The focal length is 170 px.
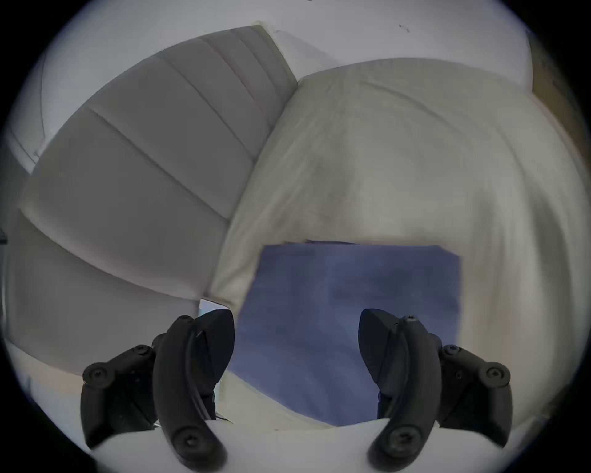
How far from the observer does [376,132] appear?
0.270m

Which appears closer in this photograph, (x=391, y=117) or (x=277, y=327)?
(x=277, y=327)

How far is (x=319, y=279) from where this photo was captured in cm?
18.5

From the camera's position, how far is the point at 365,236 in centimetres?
20.8

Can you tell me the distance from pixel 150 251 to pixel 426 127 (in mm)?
493

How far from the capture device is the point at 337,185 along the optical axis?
259 mm

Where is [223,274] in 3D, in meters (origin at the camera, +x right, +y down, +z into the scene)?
(-0.123, 0.063, 0.277)

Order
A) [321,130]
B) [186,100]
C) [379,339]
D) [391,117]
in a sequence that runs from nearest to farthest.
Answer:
[379,339], [186,100], [391,117], [321,130]

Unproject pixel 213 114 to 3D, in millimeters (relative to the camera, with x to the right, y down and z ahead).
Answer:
(-159, -238, 258)

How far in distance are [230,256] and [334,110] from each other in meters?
0.421

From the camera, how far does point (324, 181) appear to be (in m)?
0.274

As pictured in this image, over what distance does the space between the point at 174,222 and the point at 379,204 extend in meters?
0.291

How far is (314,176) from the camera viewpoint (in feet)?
0.947

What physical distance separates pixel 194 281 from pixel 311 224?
206mm

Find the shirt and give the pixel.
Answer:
(349, 323)

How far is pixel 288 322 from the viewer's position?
0.175 m

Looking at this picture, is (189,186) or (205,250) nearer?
(189,186)

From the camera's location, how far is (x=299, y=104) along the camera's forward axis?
18.21 inches
